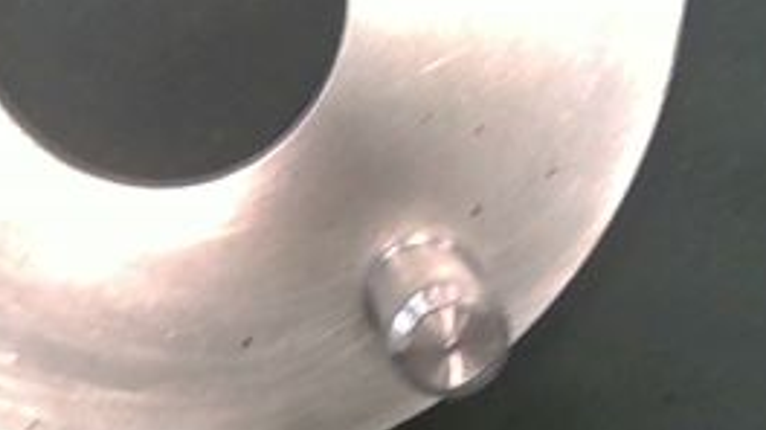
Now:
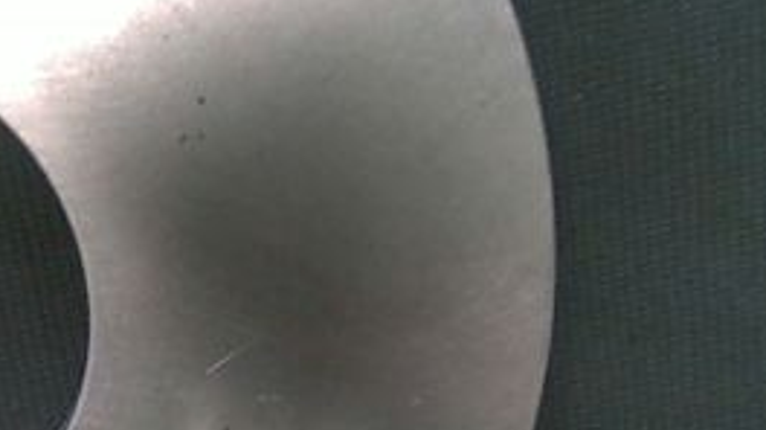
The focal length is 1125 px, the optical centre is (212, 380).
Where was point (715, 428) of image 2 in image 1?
out of view
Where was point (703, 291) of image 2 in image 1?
out of view
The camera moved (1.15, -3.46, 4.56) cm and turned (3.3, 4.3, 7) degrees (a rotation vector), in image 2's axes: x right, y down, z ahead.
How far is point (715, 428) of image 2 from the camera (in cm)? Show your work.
In image 1: out of view, so can't triangulate
Estimated depth: about 11.6 cm
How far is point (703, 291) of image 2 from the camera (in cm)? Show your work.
In image 1: out of view, so can't triangulate
Estimated depth: about 11.2 cm
